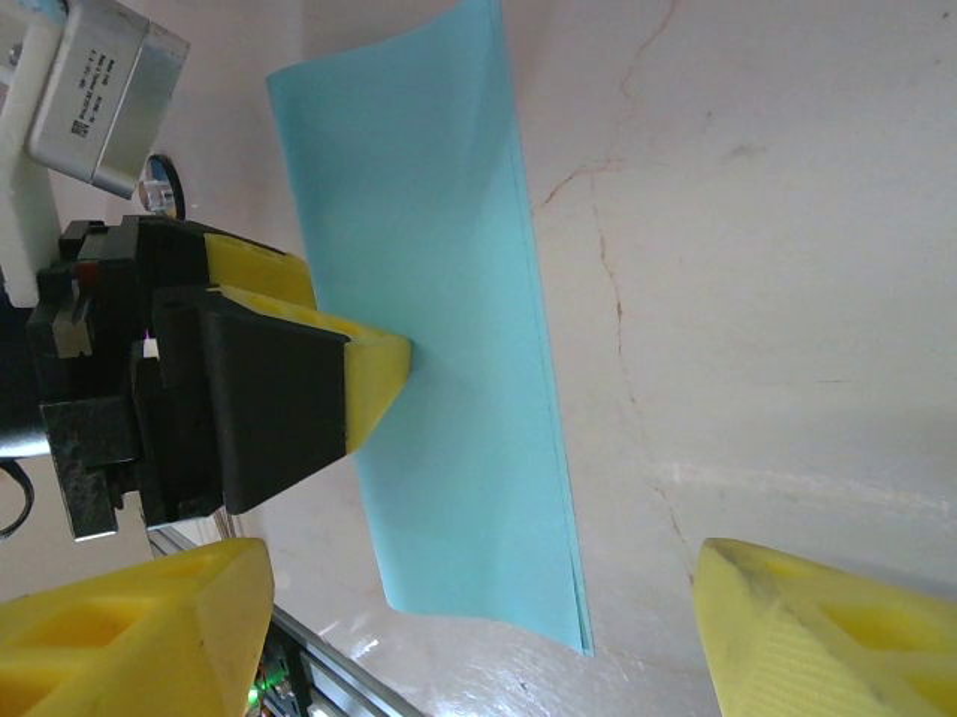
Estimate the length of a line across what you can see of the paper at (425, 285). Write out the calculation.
Physical size ≈ 20.3 cm
Opposite edges: (384, 43), (482, 616)
Apparent size = sqrt((482 - 384)^2 + (616 - 43)^2) = 581 px
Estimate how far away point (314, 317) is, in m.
0.168
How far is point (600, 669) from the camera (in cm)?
18.4
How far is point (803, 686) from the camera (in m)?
0.065
